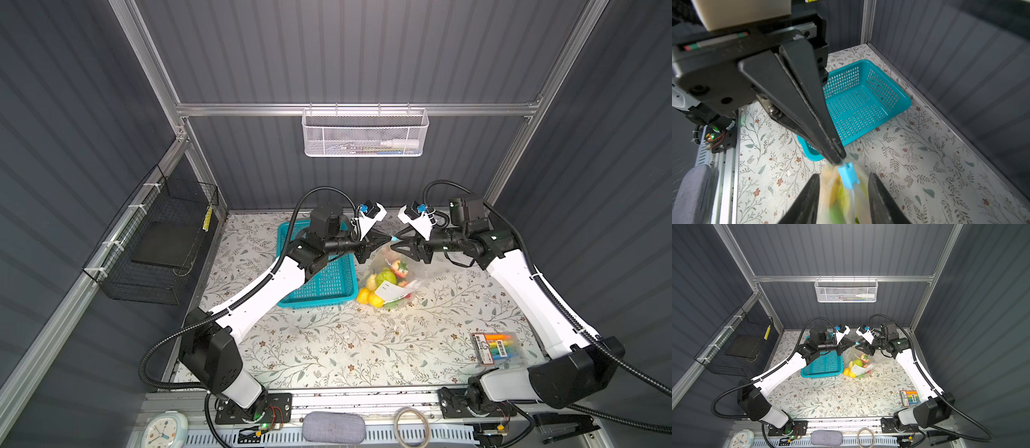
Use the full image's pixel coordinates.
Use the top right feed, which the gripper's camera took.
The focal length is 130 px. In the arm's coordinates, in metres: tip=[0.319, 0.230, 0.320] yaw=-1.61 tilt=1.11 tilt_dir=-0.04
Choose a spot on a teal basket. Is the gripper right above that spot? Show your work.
Teal basket: at (903, 97)
Where the gripper would land: (843, 180)
Offset right in the image ≈ 0.196 m
Offset up in the image ≈ 0.254 m
Image right, in the arm's axes = (cos(yaw), sin(yaw)) = (cos(-1.61), sin(-1.61)) = (-0.039, -0.999)
Image up, in the arm's axes = (-sin(yaw), cos(yaw)) = (0.999, -0.039)
Move = offset right · image right + offset up · image up = 0.196 · (-0.039, -0.999) + 0.254 · (0.999, -0.039) = (0.246, -0.206) m
Goal = tip + move = (0.319, 0.230) + (0.246, -0.206) = (0.565, 0.024) m
Distance to move = √(0.246² + (-0.206)²) = 0.321 m
Lined up (within 0.02 m)? 0.321 ≥ 0.02, so no
